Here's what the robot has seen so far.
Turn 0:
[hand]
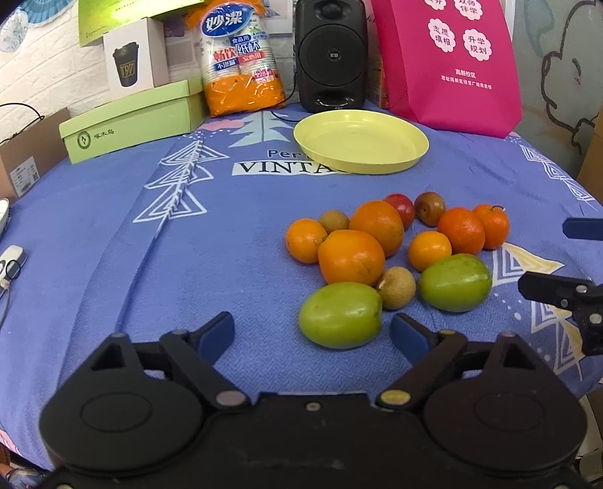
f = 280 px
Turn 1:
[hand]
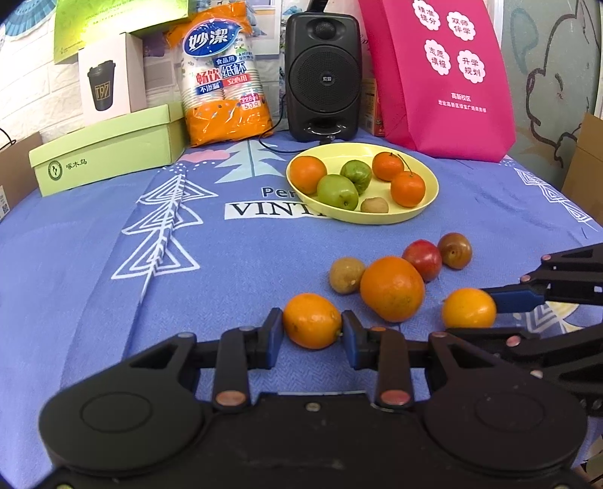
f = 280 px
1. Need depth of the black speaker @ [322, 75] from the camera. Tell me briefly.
Depth: 0.403 metres.
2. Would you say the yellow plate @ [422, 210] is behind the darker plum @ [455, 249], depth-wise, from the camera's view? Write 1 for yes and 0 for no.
1
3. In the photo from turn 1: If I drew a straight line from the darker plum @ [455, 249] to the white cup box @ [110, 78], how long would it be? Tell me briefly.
Close to 0.542 metres.
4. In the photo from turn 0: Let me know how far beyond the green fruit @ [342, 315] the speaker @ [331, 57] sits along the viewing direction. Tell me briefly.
It's 0.282 metres deeper.
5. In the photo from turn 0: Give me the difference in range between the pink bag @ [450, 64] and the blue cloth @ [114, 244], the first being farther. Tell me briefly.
The gap is 0.194 metres.
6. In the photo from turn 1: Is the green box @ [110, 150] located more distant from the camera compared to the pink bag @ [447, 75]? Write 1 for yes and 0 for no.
0
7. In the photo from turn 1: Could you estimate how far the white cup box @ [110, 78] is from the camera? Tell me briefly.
It's roughly 0.308 metres from the lens.
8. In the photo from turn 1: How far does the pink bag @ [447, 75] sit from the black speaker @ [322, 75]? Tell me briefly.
Around 0.237 metres.
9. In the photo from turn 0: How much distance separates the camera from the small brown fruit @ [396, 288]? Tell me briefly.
0.153 metres, roughly.
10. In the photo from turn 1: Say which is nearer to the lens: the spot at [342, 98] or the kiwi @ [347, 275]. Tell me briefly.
It looks like the kiwi @ [347, 275] is nearer.
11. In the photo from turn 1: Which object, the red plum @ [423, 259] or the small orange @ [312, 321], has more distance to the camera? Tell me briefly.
The more distant is the red plum.
